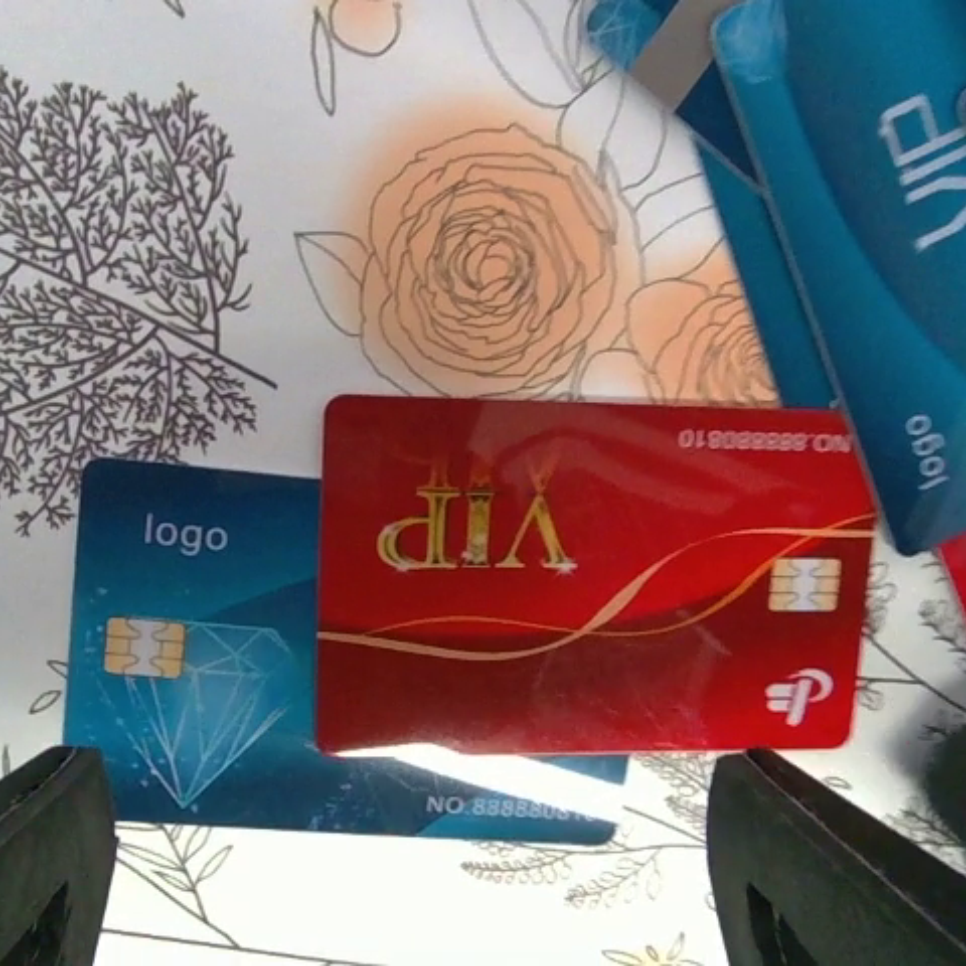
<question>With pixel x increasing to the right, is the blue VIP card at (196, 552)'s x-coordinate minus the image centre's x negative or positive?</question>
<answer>negative</answer>
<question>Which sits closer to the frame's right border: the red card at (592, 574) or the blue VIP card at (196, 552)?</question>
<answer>the red card</answer>
